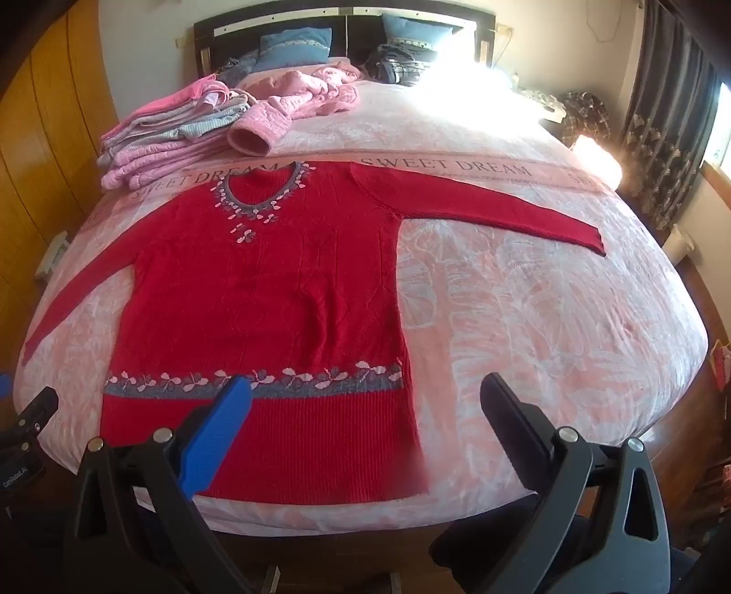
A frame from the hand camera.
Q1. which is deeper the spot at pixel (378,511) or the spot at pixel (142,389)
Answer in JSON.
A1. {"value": "spot at pixel (142,389)"}

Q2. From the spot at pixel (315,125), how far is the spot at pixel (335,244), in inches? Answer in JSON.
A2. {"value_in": 20.1}

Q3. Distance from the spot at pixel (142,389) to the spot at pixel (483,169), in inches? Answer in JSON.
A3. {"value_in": 28.7}

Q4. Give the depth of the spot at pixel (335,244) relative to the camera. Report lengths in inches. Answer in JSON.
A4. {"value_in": 14.9}

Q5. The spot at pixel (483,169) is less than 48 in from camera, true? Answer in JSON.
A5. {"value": true}

